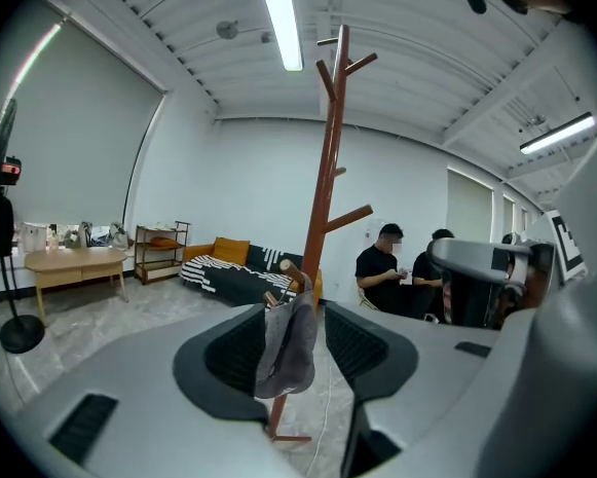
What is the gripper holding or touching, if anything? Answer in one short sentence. A grey cloth item is between the gripper's jaws, hanging from a wooden coat rack.
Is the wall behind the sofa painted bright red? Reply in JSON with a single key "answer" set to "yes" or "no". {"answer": "no"}
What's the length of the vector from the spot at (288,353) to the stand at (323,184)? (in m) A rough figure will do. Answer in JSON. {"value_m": 0.3}
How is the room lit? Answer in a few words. Brightly, by ceiling tube lights.
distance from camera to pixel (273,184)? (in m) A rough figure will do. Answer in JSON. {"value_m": 2.1}
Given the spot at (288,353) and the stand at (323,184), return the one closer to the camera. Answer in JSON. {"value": "spot at (288,353)"}
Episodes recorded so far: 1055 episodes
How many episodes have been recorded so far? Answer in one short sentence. So far, 1055 episodes have been recorded.
